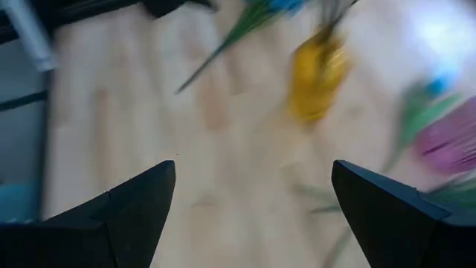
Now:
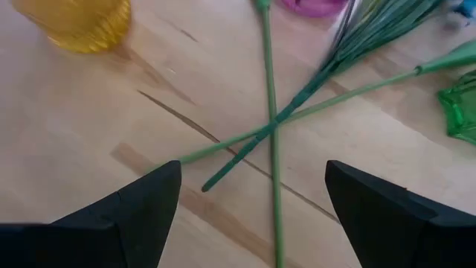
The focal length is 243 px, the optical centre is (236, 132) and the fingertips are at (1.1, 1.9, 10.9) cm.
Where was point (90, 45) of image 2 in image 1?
[305, 117]
